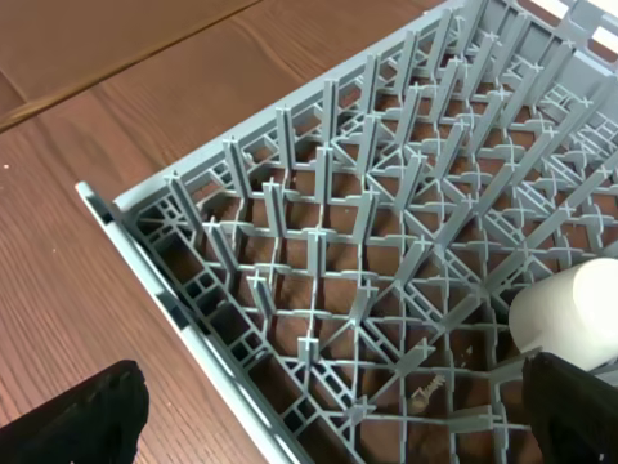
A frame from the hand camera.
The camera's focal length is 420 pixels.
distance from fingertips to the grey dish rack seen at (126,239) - 23.2 cm
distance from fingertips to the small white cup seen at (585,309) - 23.9 cm
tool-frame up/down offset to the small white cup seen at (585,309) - down 9.0 cm
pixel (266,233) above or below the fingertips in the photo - above
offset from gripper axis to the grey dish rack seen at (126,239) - left 13.6 cm, down 5.5 cm
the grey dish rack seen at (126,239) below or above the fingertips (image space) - above
